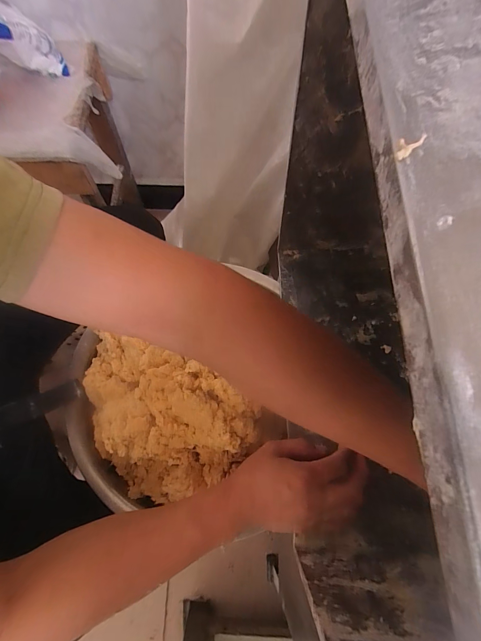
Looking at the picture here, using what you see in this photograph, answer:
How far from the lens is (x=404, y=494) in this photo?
32.9 centimetres

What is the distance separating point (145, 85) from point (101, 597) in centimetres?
83.9

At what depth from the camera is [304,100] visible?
0.829 ft

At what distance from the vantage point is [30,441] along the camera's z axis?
1.262 feet

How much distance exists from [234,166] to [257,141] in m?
0.054

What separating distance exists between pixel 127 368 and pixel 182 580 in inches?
20.34

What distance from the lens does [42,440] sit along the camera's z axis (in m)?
0.394

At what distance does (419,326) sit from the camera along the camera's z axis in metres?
0.070

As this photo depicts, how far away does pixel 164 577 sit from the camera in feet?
0.862

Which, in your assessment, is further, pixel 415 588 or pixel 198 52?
pixel 198 52

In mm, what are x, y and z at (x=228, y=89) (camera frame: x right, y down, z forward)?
(-24, -349, 476)

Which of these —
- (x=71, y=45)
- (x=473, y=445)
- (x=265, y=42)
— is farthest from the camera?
(x=71, y=45)

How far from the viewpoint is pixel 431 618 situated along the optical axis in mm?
191

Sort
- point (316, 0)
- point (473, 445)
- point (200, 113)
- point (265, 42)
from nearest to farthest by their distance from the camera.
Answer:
1. point (473, 445)
2. point (316, 0)
3. point (265, 42)
4. point (200, 113)

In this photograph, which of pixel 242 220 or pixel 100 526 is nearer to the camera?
pixel 100 526

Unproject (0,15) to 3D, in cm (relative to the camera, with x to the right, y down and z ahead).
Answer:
(-37.9, -47.1, 46.1)

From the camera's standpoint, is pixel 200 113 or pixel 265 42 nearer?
pixel 265 42

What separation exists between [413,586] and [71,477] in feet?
1.417

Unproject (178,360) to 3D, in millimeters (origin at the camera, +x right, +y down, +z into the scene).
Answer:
(-88, 57, 382)

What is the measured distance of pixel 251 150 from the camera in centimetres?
53.6

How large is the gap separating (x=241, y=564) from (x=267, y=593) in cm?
7.0

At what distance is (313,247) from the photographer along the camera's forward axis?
43.4 cm

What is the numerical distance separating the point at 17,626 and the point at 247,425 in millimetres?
282
